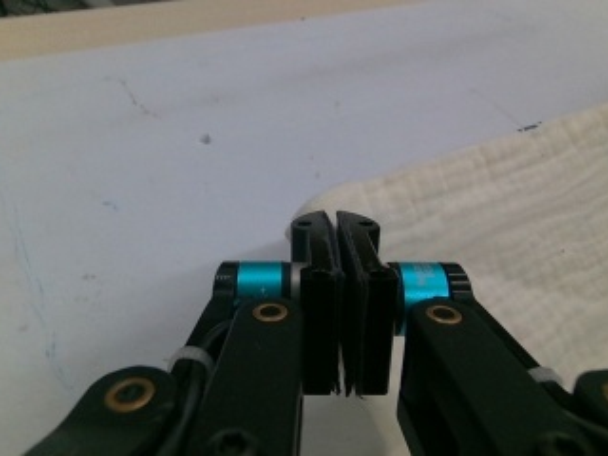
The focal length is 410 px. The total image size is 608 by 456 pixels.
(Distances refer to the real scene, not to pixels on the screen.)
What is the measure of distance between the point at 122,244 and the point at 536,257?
18.6 centimetres

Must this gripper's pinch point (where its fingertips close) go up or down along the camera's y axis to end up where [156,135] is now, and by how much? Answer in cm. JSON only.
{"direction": "up", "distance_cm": 5.3}

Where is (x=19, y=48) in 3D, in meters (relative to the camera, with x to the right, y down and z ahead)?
(-0.157, -0.099, 0.221)

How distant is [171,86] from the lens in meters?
0.227

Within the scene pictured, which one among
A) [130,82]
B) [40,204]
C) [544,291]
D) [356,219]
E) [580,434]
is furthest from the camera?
[130,82]

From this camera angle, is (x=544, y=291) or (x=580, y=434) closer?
(x=580, y=434)

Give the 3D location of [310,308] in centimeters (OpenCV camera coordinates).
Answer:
(0.1, 1.6, 8.2)

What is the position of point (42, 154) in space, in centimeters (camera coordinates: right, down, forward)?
(-11.8, -3.3, 18.2)

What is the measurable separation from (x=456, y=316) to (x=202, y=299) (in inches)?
4.22

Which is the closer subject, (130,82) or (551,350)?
(551,350)

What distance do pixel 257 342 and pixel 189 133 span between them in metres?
0.166

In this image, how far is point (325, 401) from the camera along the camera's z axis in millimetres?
143

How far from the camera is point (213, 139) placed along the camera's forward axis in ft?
0.684

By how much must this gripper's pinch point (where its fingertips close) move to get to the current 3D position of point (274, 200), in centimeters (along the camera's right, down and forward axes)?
(-2.0, -2.0, 7.9)

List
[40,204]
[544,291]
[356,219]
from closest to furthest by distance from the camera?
[356,219]
[40,204]
[544,291]

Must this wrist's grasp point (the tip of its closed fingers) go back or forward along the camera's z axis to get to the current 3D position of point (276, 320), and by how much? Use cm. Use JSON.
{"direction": "back", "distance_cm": 4.3}

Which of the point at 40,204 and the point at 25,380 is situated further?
the point at 40,204

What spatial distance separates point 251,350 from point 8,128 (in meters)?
0.191

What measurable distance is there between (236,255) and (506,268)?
0.122m

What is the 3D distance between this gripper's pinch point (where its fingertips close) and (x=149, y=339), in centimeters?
7.5

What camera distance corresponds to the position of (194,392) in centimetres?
6.0

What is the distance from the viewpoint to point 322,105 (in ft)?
0.796

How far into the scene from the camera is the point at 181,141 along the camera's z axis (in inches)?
7.99

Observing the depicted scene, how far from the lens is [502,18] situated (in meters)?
0.370

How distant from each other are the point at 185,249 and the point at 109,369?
0.174 ft

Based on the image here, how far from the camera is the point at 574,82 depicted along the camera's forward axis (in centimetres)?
32.3

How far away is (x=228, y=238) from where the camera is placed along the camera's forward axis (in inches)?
6.89
